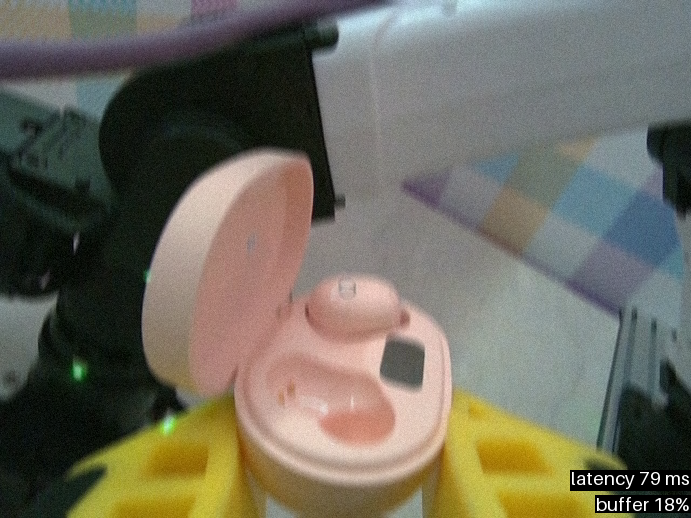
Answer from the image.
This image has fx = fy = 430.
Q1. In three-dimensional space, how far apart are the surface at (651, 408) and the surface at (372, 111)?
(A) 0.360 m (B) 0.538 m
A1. (B)

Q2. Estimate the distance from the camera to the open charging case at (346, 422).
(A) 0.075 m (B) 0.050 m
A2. (A)

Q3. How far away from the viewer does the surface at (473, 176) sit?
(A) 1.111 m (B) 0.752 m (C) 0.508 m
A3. (B)

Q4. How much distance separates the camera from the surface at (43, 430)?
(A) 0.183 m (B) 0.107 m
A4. (A)

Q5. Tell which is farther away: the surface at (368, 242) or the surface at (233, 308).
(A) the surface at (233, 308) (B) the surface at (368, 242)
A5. (B)

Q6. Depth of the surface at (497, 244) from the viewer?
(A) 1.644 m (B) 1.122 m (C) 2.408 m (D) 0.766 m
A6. (D)

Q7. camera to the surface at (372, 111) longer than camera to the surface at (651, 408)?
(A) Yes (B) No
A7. (B)

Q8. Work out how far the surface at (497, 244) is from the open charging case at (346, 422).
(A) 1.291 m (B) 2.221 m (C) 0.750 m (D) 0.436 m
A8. (C)

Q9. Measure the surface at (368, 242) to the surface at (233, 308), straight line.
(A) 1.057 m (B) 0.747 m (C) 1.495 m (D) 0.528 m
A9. (D)

